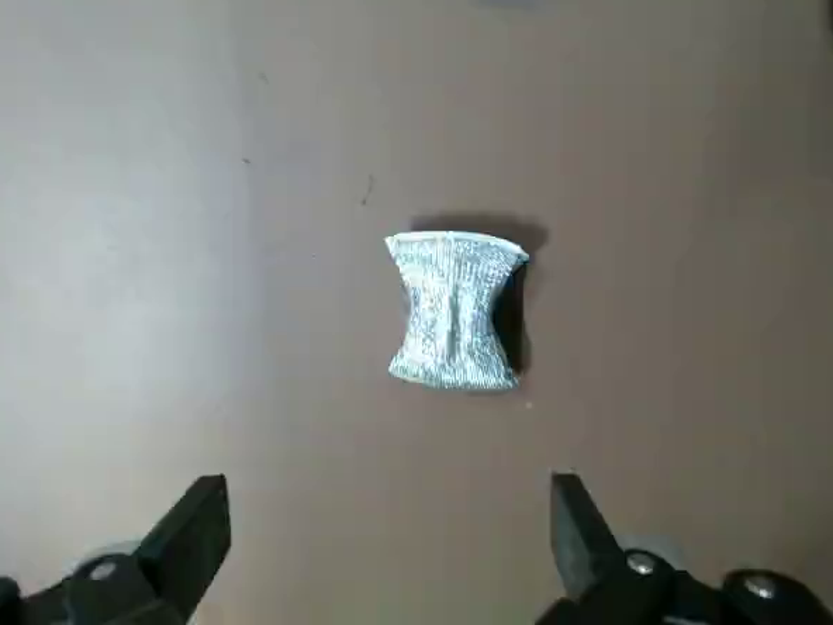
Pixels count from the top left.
Hey, is the hand aimed at the silver cloth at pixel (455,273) to within about 3 centimeters? Answer yes or no.
no
Would the gripper still be short of the silver cloth after advancing 10 centimeters in the direction it points? Answer yes or no.
yes
